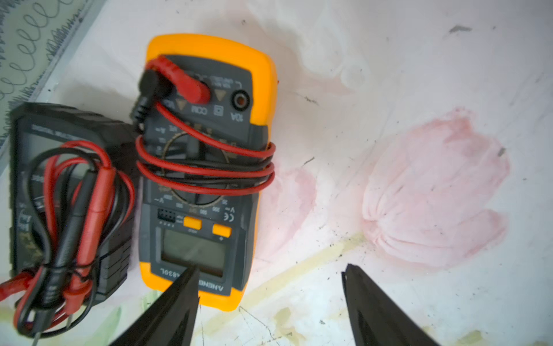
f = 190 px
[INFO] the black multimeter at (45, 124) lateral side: Left
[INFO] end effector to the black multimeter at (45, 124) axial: 45 millimeters
